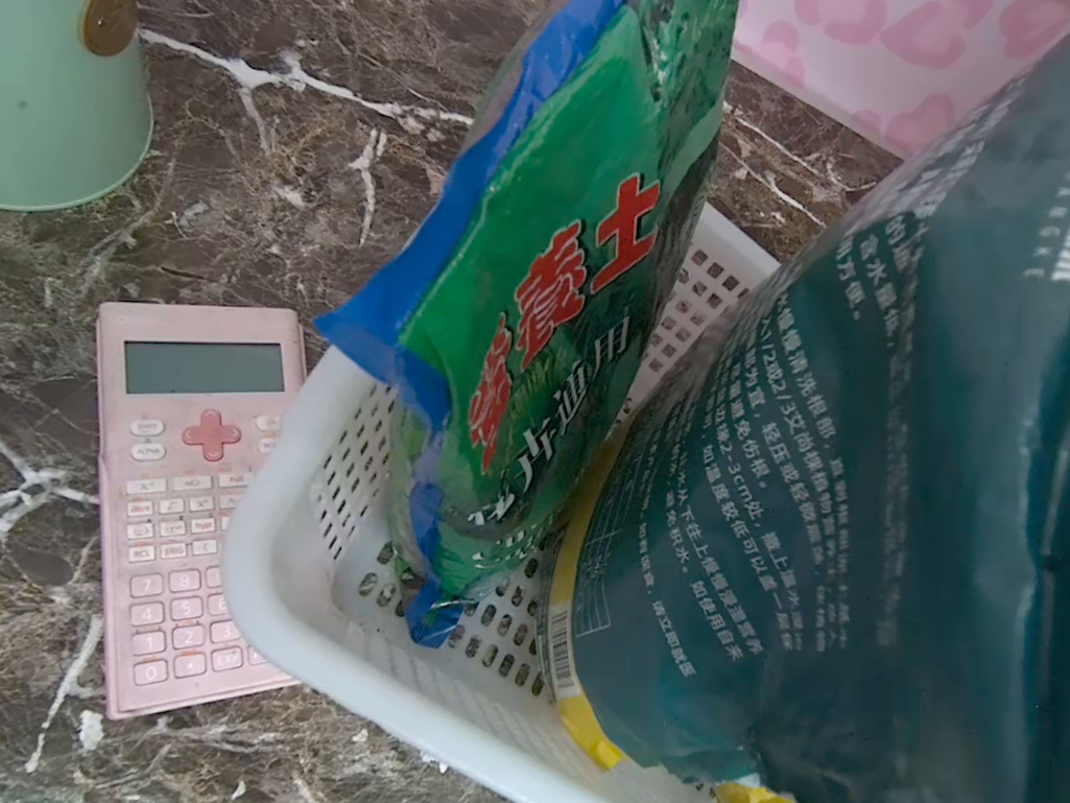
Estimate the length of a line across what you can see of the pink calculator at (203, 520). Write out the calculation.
True size ≈ 16.0 cm
Endpoints: (199, 306), (207, 700)
Size in the image = √((207 - 199)² + (700 - 306)²) = 394 px
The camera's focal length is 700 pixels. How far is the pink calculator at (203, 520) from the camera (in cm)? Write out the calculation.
Distance from the camera = focal length · true size / size in the image = 700 · 16.0 / 394 = 28.4 cm
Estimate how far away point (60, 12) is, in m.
0.240
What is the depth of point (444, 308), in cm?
12.9
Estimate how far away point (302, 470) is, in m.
0.234
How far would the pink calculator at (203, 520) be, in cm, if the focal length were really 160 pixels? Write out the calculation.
Distance from the camera = focal length · true size / size in the image = 160 · 16.0 / 394 = 6.5 cm
